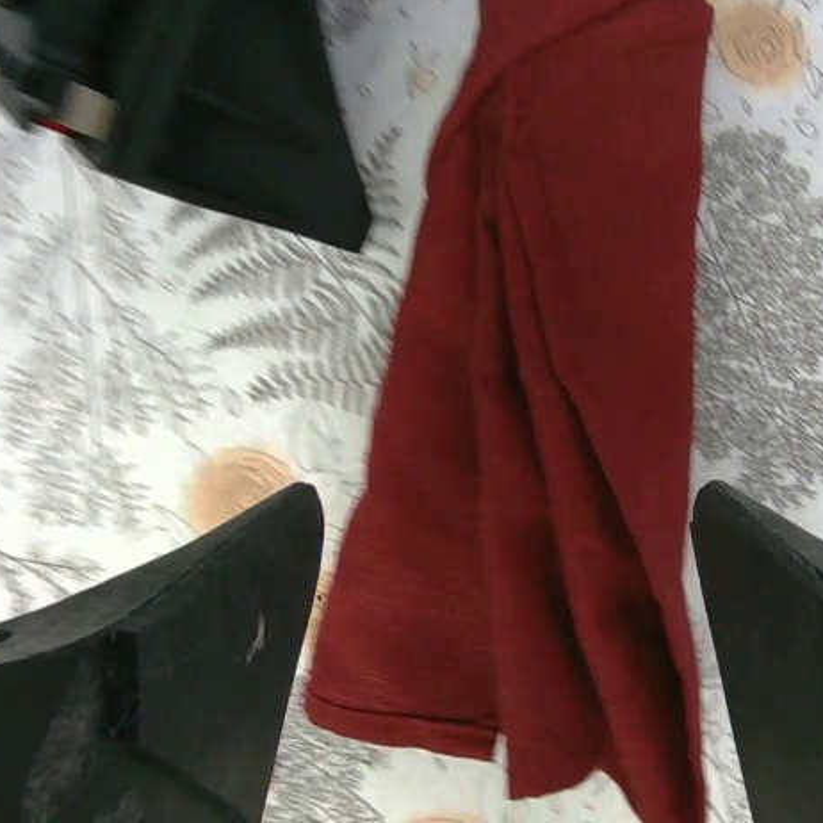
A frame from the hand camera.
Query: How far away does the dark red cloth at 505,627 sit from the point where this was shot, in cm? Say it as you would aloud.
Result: Twenty-three centimetres.
